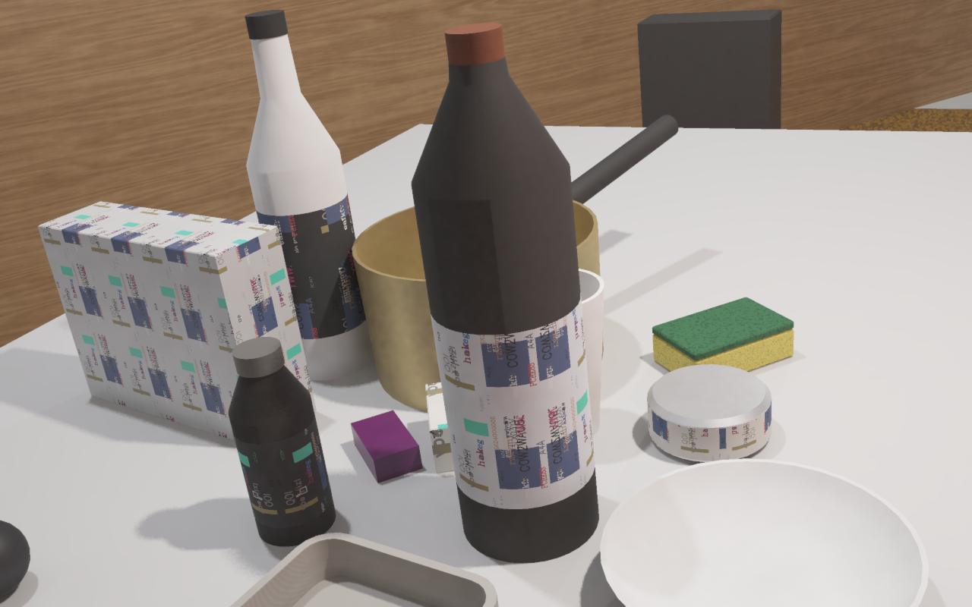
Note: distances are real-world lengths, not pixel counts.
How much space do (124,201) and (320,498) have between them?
2.828m

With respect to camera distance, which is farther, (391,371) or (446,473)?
(391,371)

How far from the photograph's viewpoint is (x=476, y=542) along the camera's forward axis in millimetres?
619

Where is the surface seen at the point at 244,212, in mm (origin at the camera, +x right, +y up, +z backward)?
(-824, 310, -3419)

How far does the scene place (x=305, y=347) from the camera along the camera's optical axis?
2.772ft

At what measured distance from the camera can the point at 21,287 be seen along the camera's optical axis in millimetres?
3176

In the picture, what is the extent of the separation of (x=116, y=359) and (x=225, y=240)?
18.3cm

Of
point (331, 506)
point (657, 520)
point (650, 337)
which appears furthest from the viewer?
point (650, 337)

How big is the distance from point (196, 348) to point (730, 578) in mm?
422

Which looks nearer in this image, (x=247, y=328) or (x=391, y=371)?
(x=247, y=328)

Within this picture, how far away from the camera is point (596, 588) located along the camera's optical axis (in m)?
0.579

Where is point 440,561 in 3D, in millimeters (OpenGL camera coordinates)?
(-28, -159, -617)

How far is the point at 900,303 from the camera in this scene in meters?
0.864

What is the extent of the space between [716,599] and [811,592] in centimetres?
5.2

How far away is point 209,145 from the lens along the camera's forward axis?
329.3cm

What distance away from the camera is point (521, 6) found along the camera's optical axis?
3.628m

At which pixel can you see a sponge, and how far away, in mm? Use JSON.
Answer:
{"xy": [725, 337], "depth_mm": 776}

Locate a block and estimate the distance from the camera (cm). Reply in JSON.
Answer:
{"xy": [386, 446], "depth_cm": 71.0}

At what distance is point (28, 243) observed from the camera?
314.2cm
